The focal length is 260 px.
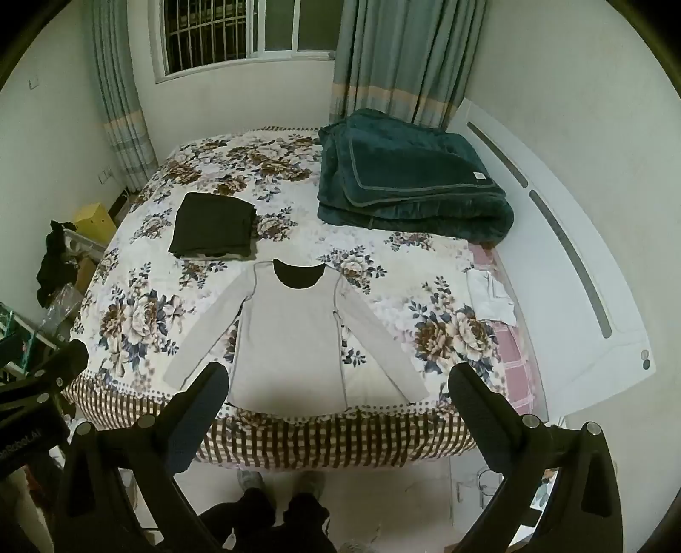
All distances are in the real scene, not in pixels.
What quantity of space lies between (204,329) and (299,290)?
0.311 metres

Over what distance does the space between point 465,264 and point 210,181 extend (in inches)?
46.32

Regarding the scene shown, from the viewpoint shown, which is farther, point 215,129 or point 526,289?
point 215,129

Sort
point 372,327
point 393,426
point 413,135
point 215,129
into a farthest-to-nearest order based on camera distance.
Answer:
point 215,129
point 413,135
point 372,327
point 393,426

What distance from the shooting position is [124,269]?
2.574ft

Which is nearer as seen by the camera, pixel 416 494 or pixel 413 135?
pixel 416 494

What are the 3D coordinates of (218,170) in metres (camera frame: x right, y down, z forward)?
(-0.575, -0.586, 1.124)

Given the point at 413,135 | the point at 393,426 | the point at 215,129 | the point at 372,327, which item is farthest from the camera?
the point at 215,129

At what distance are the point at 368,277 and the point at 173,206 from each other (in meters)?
0.901

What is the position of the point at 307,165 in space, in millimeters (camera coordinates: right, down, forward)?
(-126, -583, 1149)

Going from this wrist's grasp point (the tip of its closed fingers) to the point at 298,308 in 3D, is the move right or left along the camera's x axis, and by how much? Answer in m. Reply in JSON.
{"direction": "left", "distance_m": 0.104}

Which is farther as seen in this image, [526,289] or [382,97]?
[382,97]

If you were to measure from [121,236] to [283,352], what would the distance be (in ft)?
3.071

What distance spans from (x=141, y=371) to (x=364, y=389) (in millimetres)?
661

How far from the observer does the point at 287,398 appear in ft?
1.982

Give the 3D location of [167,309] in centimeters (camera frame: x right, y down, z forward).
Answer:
(-53.2, 7.0, 71.6)

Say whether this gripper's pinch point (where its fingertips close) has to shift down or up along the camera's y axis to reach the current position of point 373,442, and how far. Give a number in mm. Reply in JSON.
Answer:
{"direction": "down", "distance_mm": 344}

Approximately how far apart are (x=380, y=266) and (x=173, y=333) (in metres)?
0.704

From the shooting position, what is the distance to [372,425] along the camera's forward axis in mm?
582

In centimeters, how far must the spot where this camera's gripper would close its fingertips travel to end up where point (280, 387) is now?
55.2

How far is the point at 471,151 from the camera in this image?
1067 mm

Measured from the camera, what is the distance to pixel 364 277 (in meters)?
0.849

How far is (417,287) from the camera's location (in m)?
0.840

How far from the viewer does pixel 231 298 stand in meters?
0.762

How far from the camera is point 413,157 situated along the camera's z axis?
822 mm

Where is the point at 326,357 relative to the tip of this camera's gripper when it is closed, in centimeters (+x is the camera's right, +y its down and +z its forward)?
(-2.0, 14.6, 54.9)

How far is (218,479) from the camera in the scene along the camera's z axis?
79.6cm
